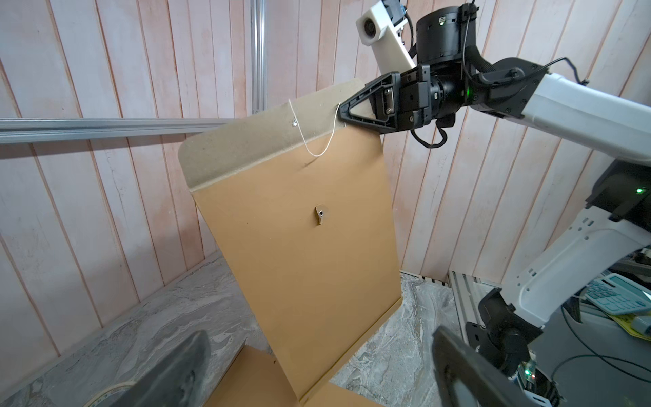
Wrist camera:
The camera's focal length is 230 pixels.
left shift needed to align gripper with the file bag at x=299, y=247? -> Yep
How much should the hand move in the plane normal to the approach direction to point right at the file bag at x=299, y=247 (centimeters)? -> You'd move 2.3 centimeters left and 6.5 centimeters down.
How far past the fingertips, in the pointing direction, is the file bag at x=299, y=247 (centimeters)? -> The file bag at x=299, y=247 is 14.9 centimeters ahead.
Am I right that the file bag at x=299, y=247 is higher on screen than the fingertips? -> Yep.
